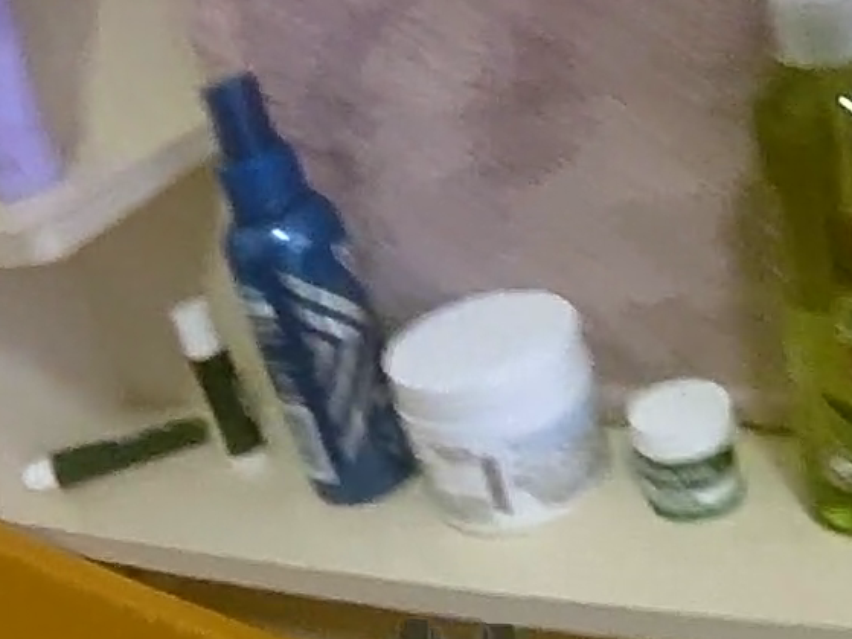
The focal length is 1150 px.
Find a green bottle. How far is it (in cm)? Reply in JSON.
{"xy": [840, 118], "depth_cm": 27.0}
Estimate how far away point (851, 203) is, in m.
0.278
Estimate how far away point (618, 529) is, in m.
0.360
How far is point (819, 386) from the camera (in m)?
0.305
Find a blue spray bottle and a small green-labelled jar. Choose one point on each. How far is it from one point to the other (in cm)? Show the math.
Blue spray bottle: at (290, 263), depth ≈ 37.4 cm
Small green-labelled jar: at (680, 427), depth ≈ 34.4 cm
Gap across the image ≈ 13.3 cm
Depth gap = 37.4 - 34.4 = 3.0 cm
Straight-line distance = sqrt(gap across the image^2 + depth gap^2) = sqrt(13.3^2 + 3.0^2) = 13.6 cm
